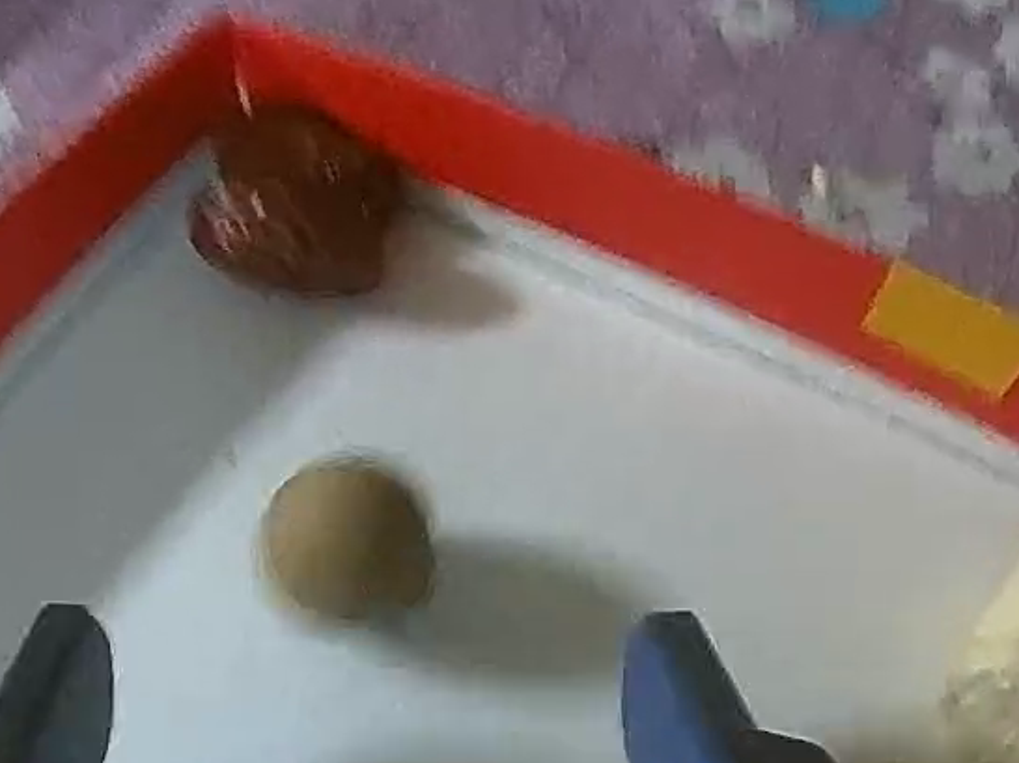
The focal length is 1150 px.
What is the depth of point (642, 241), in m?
0.17
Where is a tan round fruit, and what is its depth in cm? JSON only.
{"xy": [340, 523], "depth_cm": 13.7}
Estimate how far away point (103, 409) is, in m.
0.17
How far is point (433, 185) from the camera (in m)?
0.19
